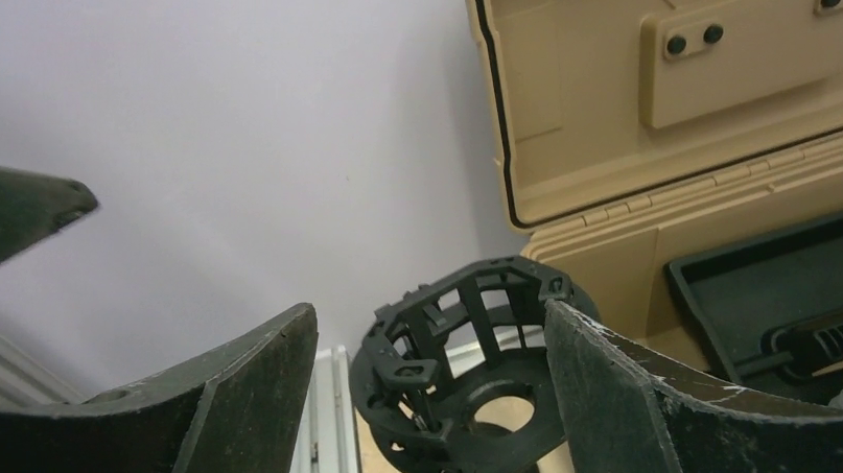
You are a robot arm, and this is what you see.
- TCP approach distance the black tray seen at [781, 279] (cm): 18.7
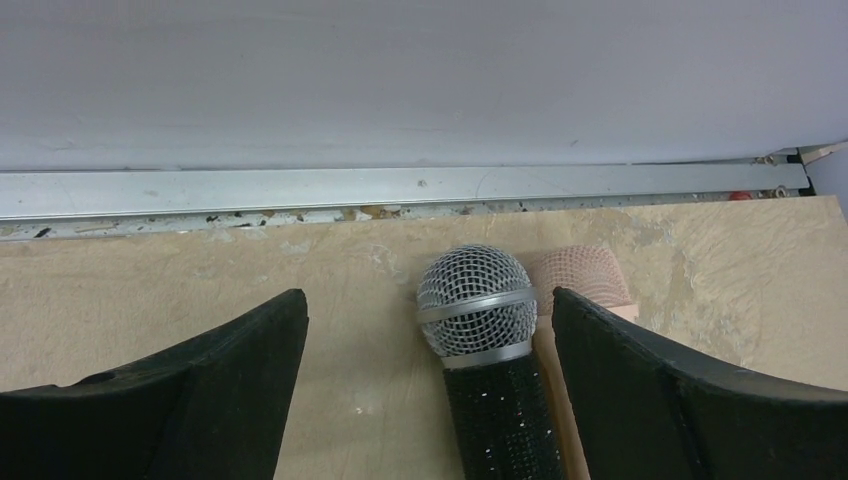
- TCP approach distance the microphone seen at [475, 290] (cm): 1.9
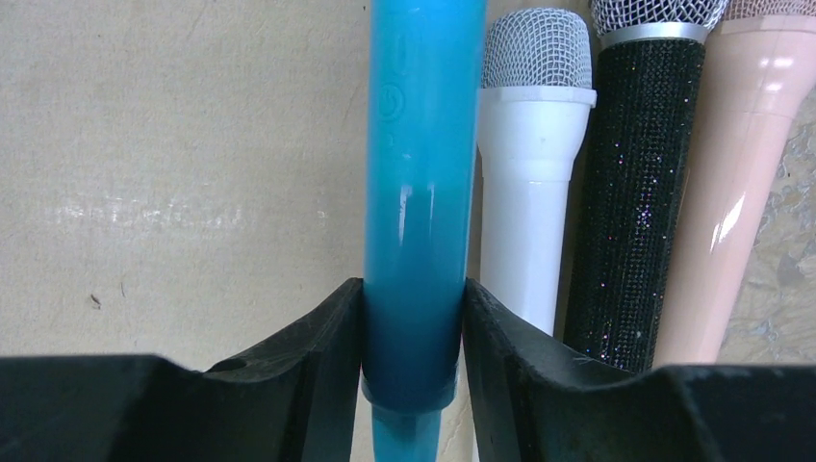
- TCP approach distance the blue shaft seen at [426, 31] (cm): 2.9
